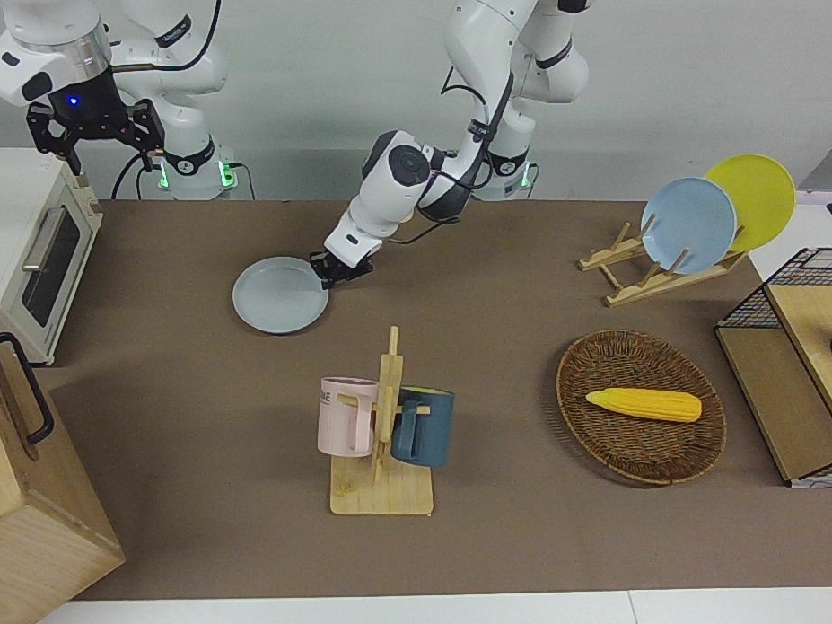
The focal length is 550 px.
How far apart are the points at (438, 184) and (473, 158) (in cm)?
7.1
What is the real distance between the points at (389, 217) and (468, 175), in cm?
15.9
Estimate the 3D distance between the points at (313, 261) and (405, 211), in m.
0.220
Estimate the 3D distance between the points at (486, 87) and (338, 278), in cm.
42.5
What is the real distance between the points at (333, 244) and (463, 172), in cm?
24.4
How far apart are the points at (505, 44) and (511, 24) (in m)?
0.027
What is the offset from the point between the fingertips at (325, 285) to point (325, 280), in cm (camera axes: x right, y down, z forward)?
0.1, -1.0, -2.8
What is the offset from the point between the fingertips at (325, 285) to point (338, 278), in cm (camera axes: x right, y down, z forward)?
2.8, -1.3, -3.9
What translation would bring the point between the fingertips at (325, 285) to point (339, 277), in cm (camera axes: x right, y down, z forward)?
3.0, -1.4, -3.9
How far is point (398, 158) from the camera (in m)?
0.811
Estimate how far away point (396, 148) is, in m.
0.819
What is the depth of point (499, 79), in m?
0.843
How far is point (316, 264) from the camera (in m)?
1.000
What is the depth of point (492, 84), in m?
0.845
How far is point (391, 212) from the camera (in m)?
0.847
